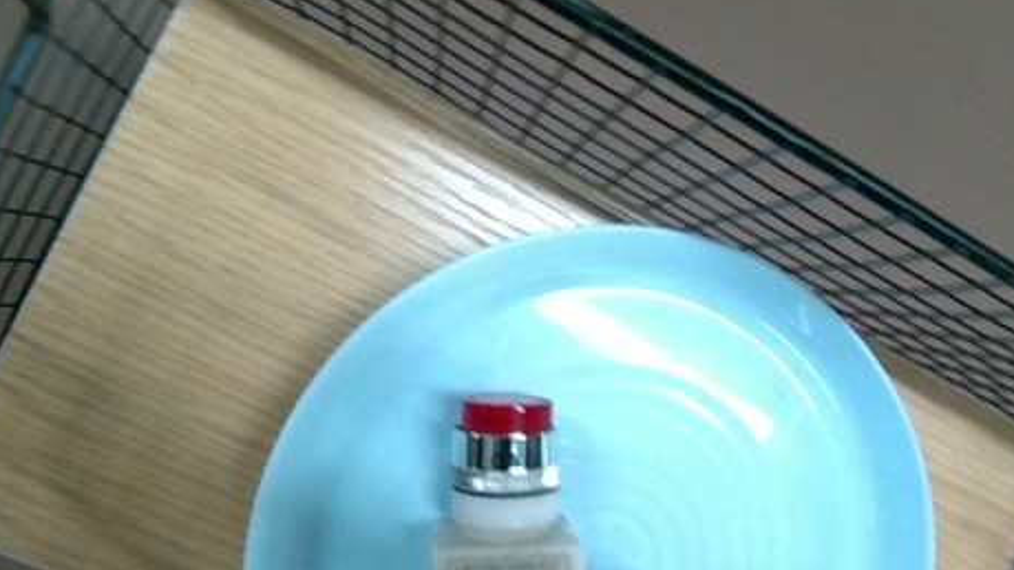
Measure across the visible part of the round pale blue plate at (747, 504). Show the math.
Physical size ≈ 18.9 cm
Opposite edges: (246, 558), (931, 558)
Size in the image = 931 - 246 = 685 px
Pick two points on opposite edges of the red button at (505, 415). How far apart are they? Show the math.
Physical size ≈ 2.2 cm
Opposite edges: (462, 415), (551, 415)
Size in the image = 551 - 462 = 89 px
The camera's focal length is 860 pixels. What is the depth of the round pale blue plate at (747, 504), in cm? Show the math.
Distance from the camera = focal length · physical size / size in the image = 860 · 18.9 / 685 = 23.7 cm
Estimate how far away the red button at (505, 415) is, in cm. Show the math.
Distance from the camera = focal length · physical size / size in the image = 860 · 2.2 / 89 = 21.3 cm
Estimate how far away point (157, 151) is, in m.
0.21
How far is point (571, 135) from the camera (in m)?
0.21
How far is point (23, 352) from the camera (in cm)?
20.9
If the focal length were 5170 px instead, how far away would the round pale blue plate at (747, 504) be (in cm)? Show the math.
Distance from the camera = focal length · physical size / size in the image = 5170 · 18.9 / 685 = 142.6 cm
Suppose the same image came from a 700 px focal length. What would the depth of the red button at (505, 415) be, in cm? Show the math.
Distance from the camera = focal length · physical size / size in the image = 700 · 2.2 / 89 = 17.3 cm
